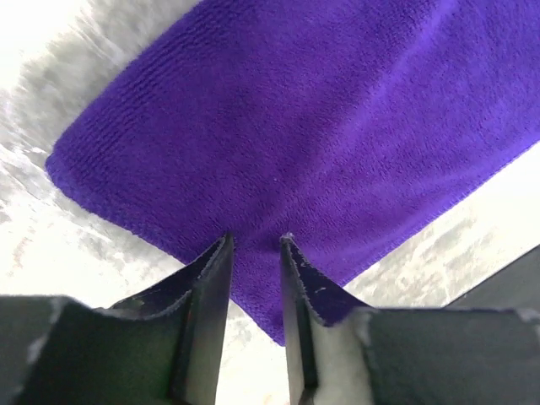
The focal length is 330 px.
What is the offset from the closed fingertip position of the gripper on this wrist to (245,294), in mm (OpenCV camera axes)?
(-6, 27, 15)

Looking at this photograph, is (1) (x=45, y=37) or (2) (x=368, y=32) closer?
(1) (x=45, y=37)

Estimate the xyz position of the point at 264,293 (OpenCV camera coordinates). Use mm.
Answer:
(-2, 45, 168)

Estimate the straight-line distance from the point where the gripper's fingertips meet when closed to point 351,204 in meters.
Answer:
0.049

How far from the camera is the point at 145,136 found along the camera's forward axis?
11.3 centimetres

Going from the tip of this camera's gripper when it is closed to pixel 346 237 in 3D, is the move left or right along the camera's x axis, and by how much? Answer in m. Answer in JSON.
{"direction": "right", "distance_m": 0.045}

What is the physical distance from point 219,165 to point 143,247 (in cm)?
5.1

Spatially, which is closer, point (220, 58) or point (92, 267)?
point (220, 58)

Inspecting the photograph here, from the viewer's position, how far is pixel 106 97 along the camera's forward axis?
4.08 inches

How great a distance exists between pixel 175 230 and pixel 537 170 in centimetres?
21.8

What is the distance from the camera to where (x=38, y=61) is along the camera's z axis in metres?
0.095

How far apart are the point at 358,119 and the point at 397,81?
2.2cm

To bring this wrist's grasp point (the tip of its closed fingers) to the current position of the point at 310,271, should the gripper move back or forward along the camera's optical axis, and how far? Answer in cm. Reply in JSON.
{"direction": "back", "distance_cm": 4.7}

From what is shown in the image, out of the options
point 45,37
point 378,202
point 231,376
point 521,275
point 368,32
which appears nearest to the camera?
point 45,37

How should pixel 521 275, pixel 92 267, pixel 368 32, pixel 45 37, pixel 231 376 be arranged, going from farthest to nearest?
pixel 521 275 → pixel 231 376 → pixel 92 267 → pixel 368 32 → pixel 45 37

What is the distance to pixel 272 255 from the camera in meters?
0.158

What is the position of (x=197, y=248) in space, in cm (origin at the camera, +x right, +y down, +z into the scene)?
(-3.1, 1.9, 14.3)

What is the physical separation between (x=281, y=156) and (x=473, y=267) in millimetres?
198

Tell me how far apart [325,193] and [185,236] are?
2.51 inches

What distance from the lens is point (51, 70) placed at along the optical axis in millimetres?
98

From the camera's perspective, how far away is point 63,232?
12.7 centimetres

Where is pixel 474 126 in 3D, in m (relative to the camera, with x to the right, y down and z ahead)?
(0.098, -0.037, 0.155)

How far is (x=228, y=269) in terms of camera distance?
0.129m

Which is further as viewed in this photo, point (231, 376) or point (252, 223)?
point (231, 376)

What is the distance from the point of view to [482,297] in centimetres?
27.3

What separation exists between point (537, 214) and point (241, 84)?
23.7cm

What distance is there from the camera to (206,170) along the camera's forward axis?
127 mm
